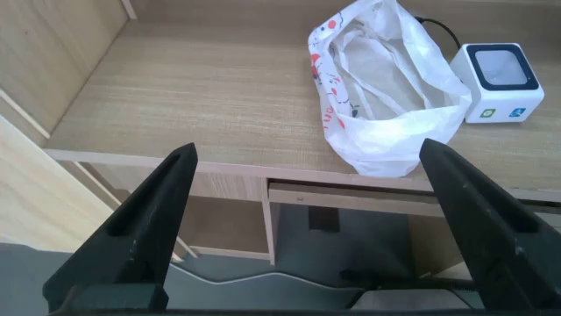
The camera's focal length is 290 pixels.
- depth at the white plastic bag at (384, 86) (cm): 48.3
